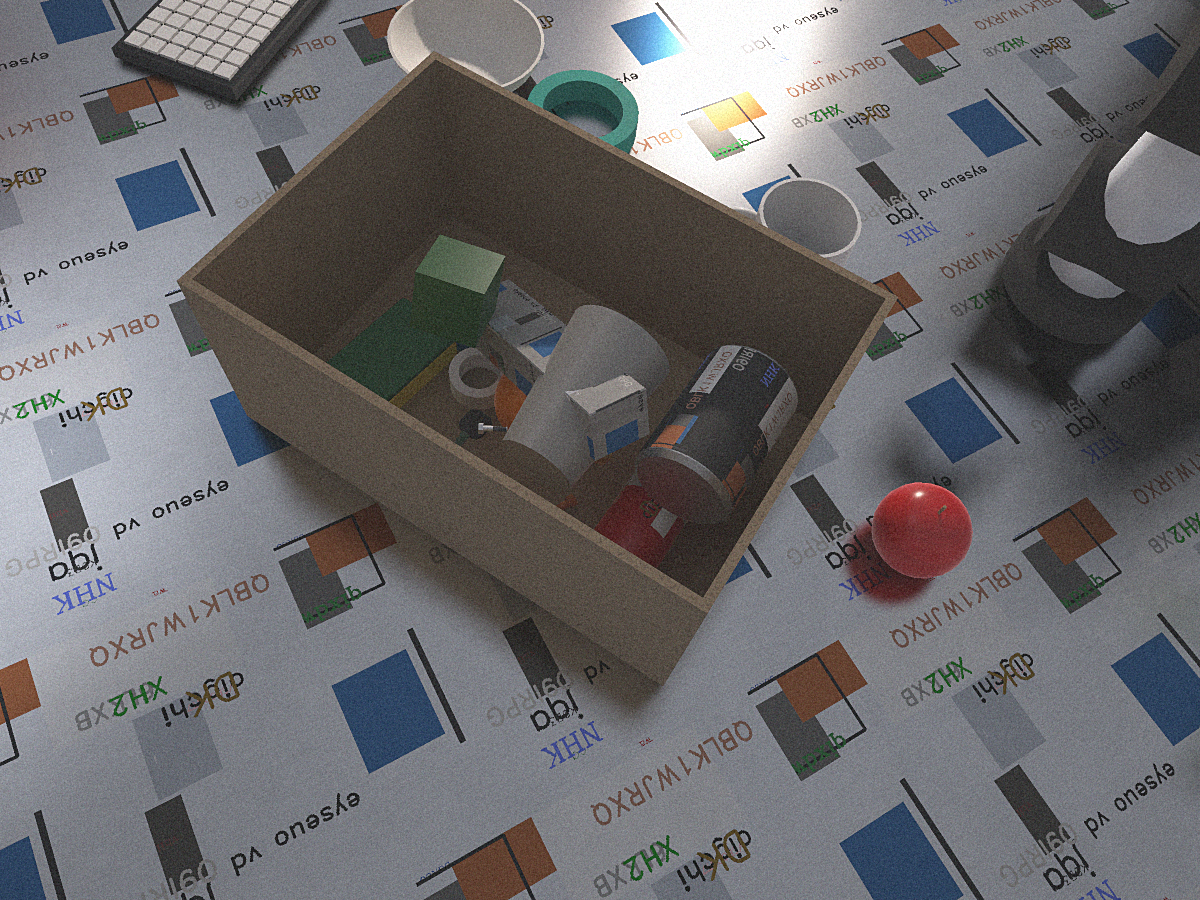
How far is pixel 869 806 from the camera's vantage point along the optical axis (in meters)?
0.625

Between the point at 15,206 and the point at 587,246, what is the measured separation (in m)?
0.497

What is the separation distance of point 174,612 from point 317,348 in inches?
9.08

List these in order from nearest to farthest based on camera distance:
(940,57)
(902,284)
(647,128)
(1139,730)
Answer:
(1139,730) < (902,284) < (647,128) < (940,57)

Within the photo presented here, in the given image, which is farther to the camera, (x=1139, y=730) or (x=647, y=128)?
(x=647, y=128)

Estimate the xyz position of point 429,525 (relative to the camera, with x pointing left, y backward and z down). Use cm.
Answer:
(12.4, -67.1, 5.5)

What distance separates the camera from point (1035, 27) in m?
1.016

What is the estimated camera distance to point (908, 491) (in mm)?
674

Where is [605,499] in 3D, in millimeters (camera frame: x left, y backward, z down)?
(-4, -710, 38)

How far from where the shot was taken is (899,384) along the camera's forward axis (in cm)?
78.5

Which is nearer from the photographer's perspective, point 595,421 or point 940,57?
point 595,421

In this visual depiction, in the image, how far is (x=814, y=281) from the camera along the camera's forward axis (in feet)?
2.082

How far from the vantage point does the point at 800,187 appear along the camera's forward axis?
76.9 centimetres

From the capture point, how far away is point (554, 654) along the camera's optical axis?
2.150 ft

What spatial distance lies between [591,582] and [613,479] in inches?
6.41

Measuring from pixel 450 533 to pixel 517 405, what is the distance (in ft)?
0.341

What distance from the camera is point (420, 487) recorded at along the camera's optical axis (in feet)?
2.015
